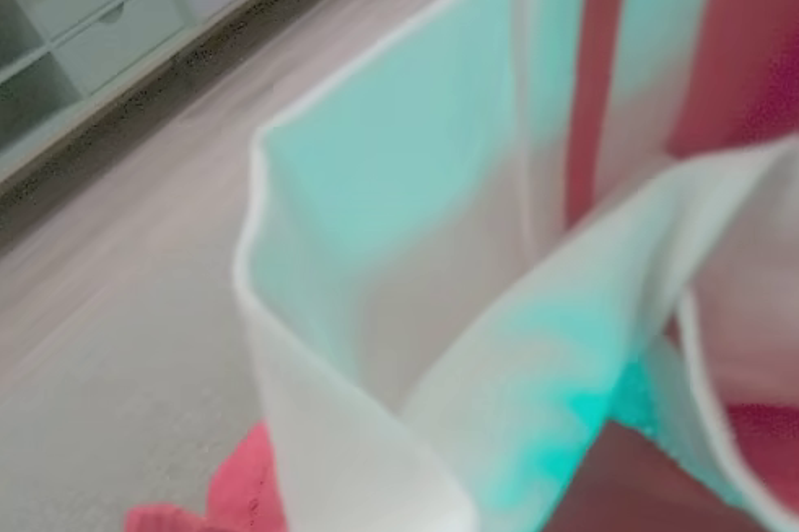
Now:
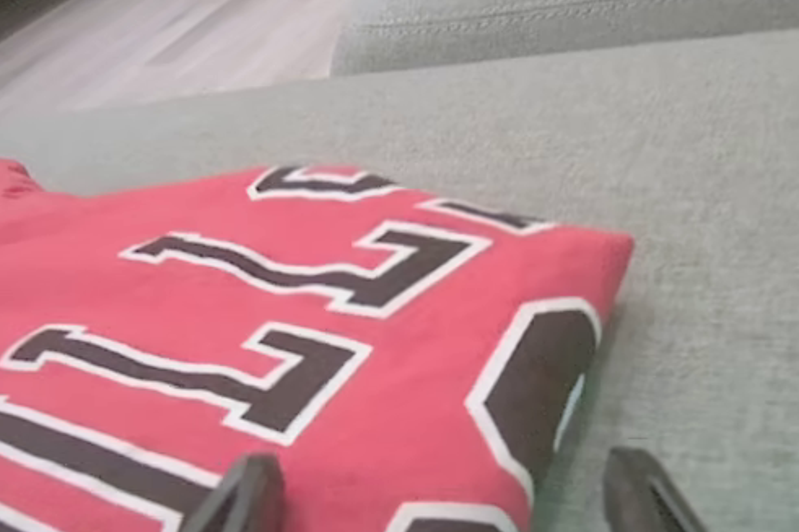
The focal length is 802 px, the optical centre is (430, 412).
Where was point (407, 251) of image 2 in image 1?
moved
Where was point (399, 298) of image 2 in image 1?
moved
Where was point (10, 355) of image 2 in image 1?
moved
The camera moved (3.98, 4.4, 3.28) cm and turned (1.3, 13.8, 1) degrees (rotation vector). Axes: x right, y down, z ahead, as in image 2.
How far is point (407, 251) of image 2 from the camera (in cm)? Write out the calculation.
In image 1: it moved, so can't triangulate
Estimated depth ≈ 14.4 cm
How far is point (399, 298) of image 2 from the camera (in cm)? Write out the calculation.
In image 1: it moved, so can't triangulate
Estimated depth ≈ 13.5 cm
